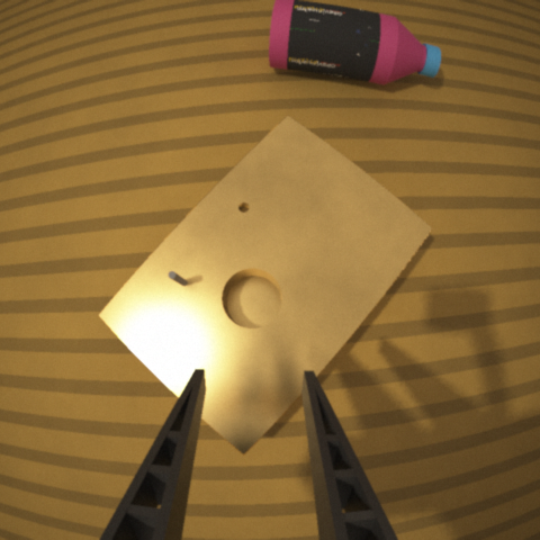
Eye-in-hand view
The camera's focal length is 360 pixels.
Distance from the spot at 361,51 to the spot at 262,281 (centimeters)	20
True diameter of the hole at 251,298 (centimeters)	4
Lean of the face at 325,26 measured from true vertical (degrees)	61
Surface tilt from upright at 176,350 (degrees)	90
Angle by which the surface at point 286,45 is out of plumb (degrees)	24
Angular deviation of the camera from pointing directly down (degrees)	11
